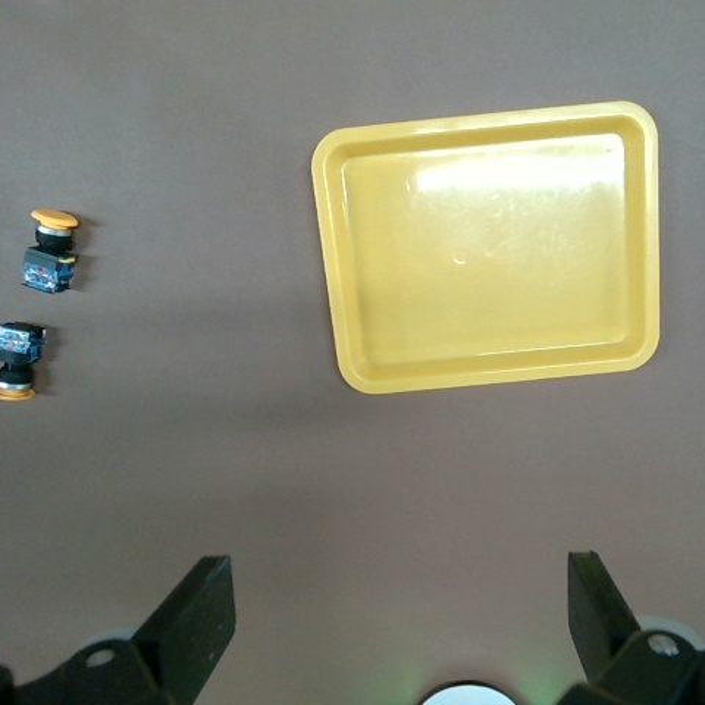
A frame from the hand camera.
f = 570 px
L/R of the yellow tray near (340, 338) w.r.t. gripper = left
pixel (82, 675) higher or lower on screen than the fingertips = lower
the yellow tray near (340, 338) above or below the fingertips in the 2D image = above
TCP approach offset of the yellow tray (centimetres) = 43
